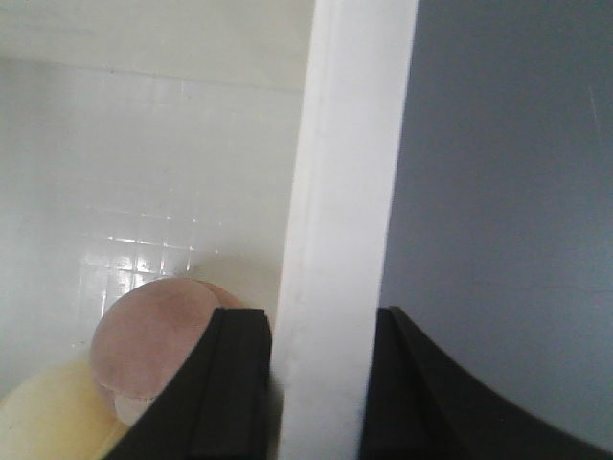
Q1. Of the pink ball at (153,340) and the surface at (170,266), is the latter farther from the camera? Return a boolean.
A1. True

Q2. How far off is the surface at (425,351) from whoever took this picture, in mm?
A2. 94

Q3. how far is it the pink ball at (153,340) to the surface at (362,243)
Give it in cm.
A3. 19

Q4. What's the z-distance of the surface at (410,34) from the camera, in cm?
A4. 9

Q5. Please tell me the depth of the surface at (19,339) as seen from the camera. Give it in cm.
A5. 34

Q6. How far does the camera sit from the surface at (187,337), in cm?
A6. 24

